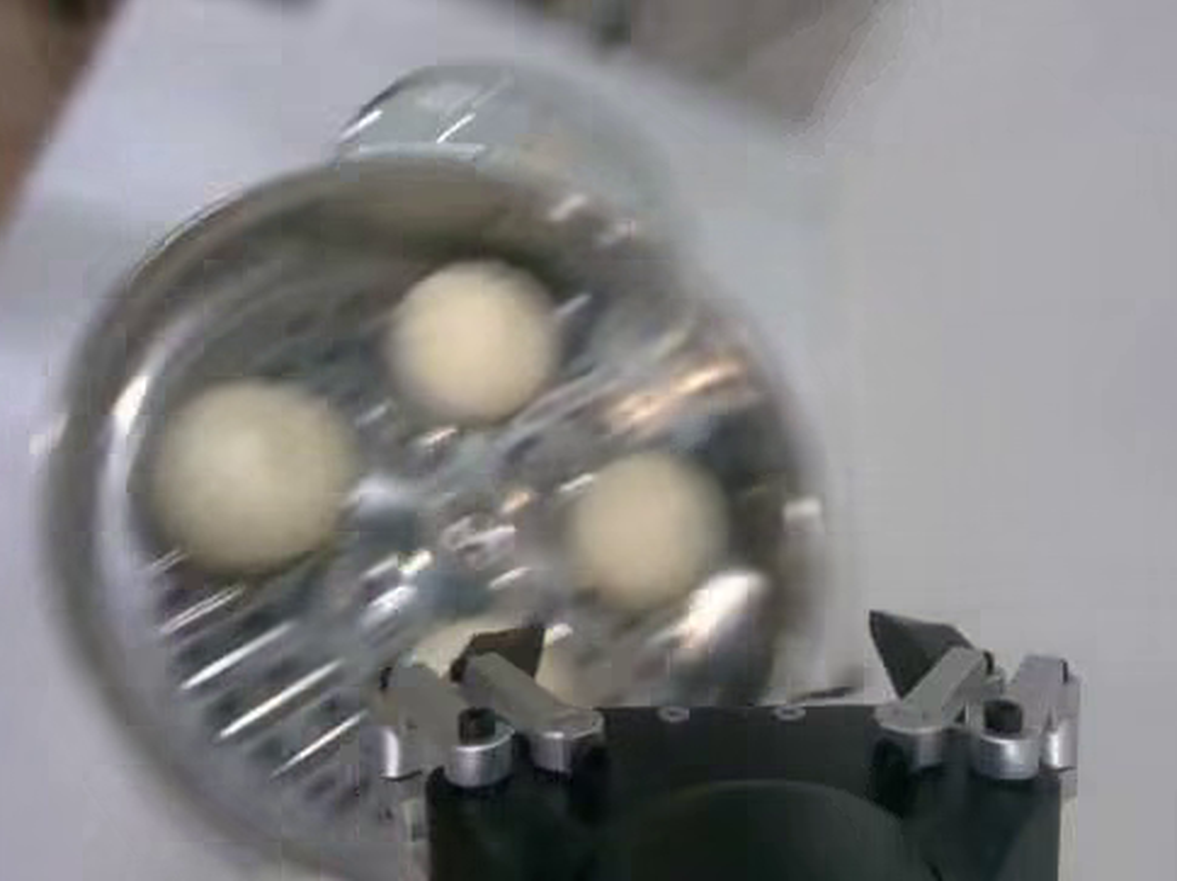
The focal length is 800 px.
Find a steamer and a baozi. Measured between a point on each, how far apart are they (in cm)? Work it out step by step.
Steamer: pixel (124, 328), depth ~ 27.7 cm
Baozi: pixel (476, 336), depth ~ 36.4 cm
Offset in the image plane ~ 10.3 cm
Depth offset = 36.4 - 27.7 = 8.7 cm
Total distance = sqrt(offset in the image plane**2 + depth offset**2) = sqrt(10.3**2 + 8.7**2) = 13.5 cm
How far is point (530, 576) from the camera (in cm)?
37.1
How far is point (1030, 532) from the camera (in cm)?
48.4
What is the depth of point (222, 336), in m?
0.350
